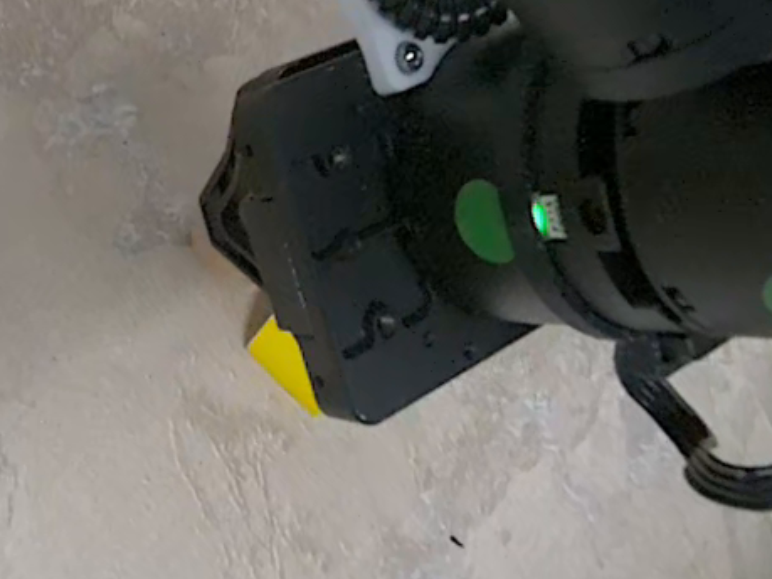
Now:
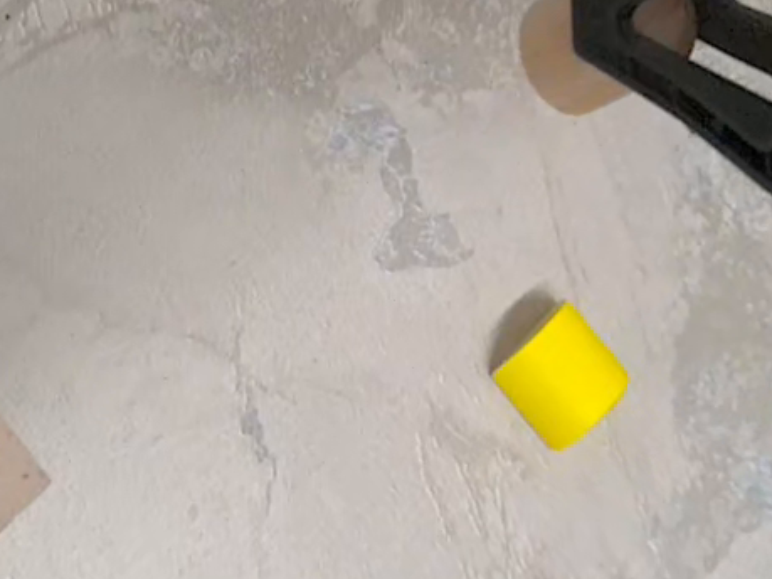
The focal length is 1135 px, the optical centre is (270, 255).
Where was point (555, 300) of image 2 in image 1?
hidden
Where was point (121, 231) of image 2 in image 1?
out of view
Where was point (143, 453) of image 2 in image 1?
out of view
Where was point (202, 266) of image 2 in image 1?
out of view
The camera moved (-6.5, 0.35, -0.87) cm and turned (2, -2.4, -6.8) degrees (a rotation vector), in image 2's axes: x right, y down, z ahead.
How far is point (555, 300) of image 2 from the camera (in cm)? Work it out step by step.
Same point in image 1: hidden, so can't triangulate
Depth ≈ 36.9 cm
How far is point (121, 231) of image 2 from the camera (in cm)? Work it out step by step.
Same point in image 1: out of view, so can't triangulate
Depth ≈ 33.1 cm
